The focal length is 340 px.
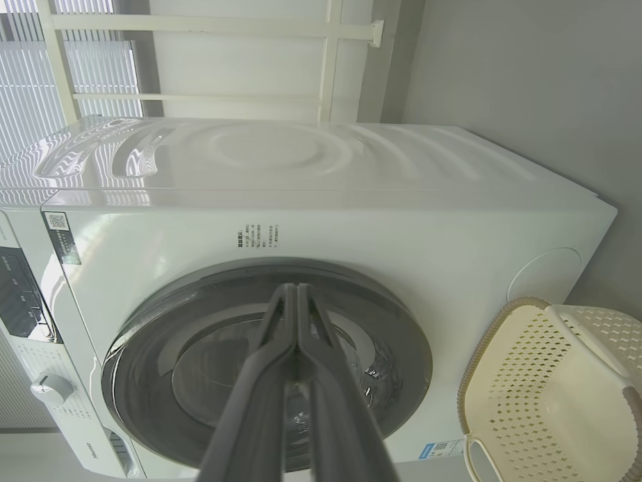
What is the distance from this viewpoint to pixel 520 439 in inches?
21.94

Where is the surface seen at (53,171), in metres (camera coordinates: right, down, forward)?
(-0.337, -0.089, 0.402)

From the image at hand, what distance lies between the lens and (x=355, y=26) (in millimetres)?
1172

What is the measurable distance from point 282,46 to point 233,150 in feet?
2.753

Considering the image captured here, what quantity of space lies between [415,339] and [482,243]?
0.148 meters

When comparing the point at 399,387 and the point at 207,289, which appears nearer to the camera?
the point at 207,289

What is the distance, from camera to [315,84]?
127.8 centimetres

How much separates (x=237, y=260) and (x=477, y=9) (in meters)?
0.793

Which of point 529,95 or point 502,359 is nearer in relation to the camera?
point 502,359

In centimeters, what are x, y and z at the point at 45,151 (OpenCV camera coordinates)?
(-40.4, -13.3, 46.6)

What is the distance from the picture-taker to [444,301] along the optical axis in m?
0.488

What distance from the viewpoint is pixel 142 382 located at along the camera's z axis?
433 mm

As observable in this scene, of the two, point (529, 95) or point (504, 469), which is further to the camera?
point (529, 95)

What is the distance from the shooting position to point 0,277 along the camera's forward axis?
1.173 feet

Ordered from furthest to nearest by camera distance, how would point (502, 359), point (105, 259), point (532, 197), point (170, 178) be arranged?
point (502, 359), point (532, 197), point (170, 178), point (105, 259)

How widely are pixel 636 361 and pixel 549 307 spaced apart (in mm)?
92

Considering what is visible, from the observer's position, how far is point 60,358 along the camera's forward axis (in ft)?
1.399

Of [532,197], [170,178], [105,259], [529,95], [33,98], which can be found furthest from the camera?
[33,98]

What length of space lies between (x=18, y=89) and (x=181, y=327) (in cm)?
125.8

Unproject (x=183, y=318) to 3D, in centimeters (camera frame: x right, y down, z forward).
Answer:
(-16.5, 9.2, 38.6)

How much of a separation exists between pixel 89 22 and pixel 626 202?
136.7cm

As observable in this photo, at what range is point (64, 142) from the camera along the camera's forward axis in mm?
506

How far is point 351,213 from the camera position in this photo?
1.284 feet
